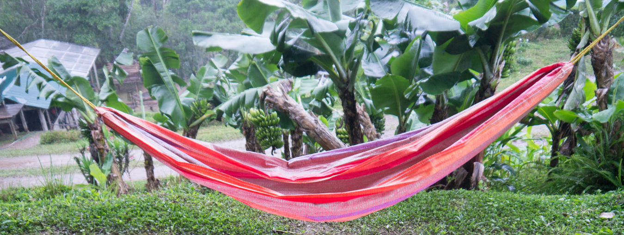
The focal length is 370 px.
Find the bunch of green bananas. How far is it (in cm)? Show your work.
Location: (266, 128)
Edge pixels: (253, 108), (279, 147)
Size in pixels = √((279 − 253)² + (147 − 108)²) = 47 px
True size ≈ 62.7 cm
Depth = focal length × true size / size in pixels = 370 × 62.7 / 47 = 493.6 cm
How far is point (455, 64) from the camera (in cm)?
450.8
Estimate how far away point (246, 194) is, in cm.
321.5
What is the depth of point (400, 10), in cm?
399.5
